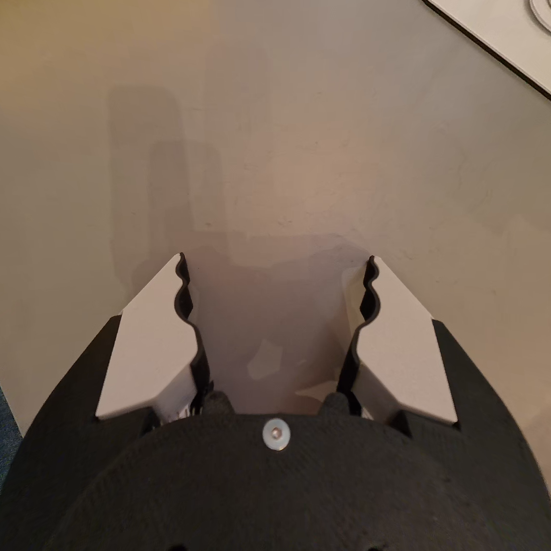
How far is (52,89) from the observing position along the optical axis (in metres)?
0.176

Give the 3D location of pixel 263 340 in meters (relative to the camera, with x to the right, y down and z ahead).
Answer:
(-0.007, 0.039, 0.138)

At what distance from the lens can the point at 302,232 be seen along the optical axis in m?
0.153

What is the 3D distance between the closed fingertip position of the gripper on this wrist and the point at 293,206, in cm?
3.4

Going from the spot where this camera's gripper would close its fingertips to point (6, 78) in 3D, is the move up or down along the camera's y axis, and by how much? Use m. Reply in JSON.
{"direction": "up", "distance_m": 0.137}

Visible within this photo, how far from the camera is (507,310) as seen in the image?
14.1cm

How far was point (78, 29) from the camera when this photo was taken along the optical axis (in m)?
0.189

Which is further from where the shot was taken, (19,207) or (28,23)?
(28,23)

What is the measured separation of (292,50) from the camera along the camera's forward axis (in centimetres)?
18.5

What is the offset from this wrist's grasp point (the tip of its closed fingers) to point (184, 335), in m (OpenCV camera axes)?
(-0.031, 0.035, -0.076)

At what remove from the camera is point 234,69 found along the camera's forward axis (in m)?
0.181

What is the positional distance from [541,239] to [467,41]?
0.560 feet

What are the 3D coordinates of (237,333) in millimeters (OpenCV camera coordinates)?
(-23, 35, 139)

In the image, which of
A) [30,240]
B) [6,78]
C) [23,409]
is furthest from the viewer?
[6,78]

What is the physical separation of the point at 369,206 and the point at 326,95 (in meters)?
0.096

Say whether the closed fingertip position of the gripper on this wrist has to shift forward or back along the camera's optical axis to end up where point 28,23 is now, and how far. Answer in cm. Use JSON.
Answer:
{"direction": "forward", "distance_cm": 3.8}

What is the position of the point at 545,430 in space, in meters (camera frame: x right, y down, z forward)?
(0.148, 0.085, 0.127)

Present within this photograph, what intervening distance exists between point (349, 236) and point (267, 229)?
0.055 metres

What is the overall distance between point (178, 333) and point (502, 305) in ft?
0.602

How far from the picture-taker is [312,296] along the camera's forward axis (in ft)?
0.471

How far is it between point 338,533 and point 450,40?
12.03 inches

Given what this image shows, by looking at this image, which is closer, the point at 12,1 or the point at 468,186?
the point at 468,186

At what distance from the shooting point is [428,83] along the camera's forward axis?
178 mm

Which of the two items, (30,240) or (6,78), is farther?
(6,78)

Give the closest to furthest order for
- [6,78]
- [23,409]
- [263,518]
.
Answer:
[263,518]
[23,409]
[6,78]

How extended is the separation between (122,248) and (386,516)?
0.172 metres

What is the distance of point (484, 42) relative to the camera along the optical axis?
0.184 meters
